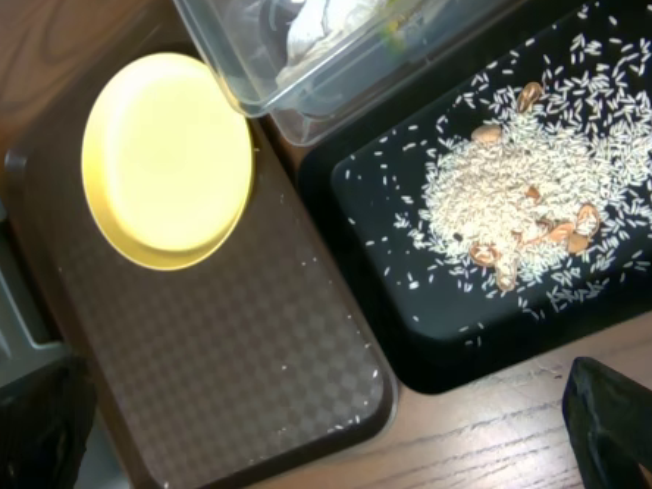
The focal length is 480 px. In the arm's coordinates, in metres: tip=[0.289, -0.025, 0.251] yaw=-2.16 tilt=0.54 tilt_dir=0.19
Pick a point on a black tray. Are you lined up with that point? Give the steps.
Black tray: at (433, 357)
Spot straight below the gripper: (469, 256)
Gap right in the picture ≈ -0.025 m
Gap up in the picture ≈ -0.077 m
Picture right, in the arm's axes = (cos(yaw), sin(yaw)) = (cos(-2.16), sin(-2.16)) = (-0.556, -0.831)
Picture up, in the arm's axes = (-sin(yaw), cos(yaw)) = (0.831, -0.556)
Move = gap right × picture right + gap up × picture up = -0.025 × (-0.556, -0.831) + (-0.077) × (0.831, -0.556) = (-0.050, 0.064) m
New position = tip + move = (0.289, -0.025) + (-0.050, 0.064) = (0.239, 0.039) m
Length of the move = √((-0.050)² + 0.064²) = 0.081 m
Lined up (within 0.02 m)? 0.081 ≥ 0.02, so no
